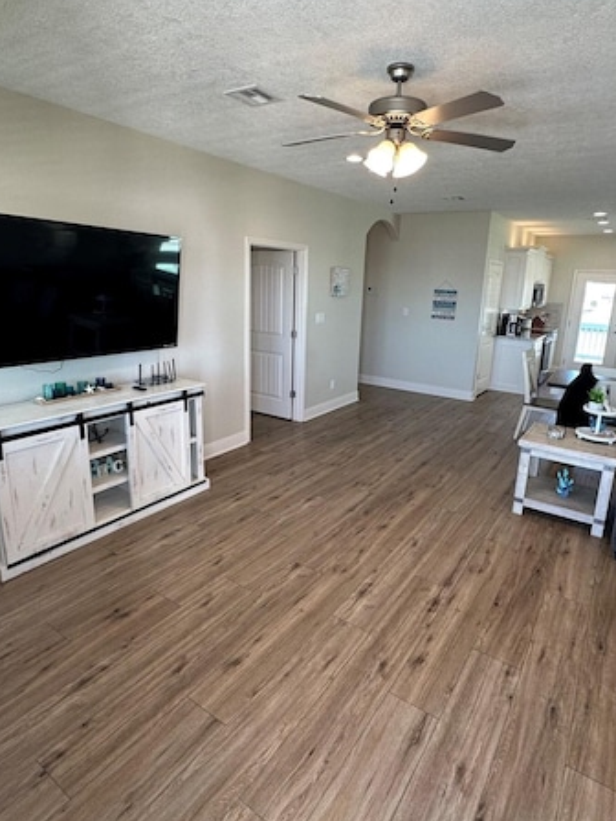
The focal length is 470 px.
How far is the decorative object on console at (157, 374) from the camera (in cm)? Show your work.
Edges: (134, 381), (176, 375)
Physical span ≈ 34.3 cm
Apparent span = sqrt((176 - 134)^2 + (381 - 375)^2) = 42 px
Depth = focal length * physical span / apparent span = 470 * 34.3 / 42 = 383.8 cm
